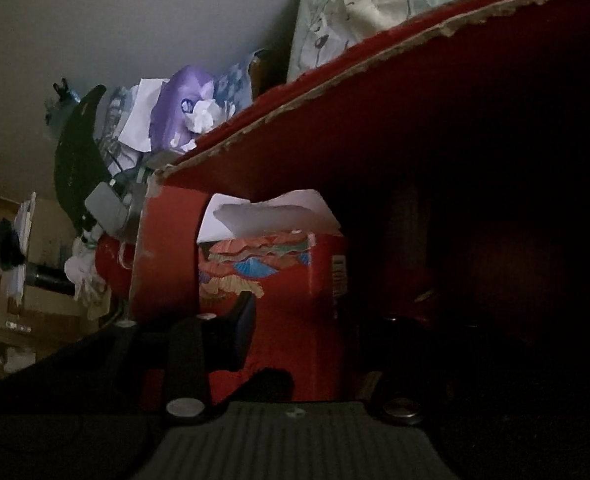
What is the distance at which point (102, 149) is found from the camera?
53.4 cm

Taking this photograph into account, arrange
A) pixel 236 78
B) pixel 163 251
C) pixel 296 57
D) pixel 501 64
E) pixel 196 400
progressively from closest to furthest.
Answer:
pixel 196 400 → pixel 501 64 → pixel 163 251 → pixel 296 57 → pixel 236 78

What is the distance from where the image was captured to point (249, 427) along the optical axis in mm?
54

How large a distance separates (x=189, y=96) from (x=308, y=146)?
43.1 cm

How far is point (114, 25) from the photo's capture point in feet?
1.732

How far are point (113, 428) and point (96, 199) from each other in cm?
56.3

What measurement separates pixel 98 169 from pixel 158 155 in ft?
0.409

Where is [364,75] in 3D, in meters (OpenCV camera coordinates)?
(0.022, -0.052, 0.107)

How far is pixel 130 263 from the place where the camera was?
1.518ft

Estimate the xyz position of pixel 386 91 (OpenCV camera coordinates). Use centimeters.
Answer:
(3.1, -4.9, 11.4)

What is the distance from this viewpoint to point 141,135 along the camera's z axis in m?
0.522

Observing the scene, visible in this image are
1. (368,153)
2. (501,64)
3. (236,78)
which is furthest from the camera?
(236,78)

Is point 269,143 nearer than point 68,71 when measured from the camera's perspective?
Yes

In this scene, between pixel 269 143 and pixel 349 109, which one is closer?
pixel 349 109

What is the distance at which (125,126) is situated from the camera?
1.715 feet

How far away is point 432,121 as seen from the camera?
0.127 meters

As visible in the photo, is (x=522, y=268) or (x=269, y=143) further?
(x=269, y=143)

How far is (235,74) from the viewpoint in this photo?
510mm

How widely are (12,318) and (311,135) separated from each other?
101.13 inches

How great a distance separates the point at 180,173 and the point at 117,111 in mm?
477

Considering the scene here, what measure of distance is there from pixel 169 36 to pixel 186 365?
658 millimetres

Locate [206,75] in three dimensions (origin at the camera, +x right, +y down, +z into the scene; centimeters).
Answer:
(-14.4, -26.3, 54.2)

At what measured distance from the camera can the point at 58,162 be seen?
0.588m
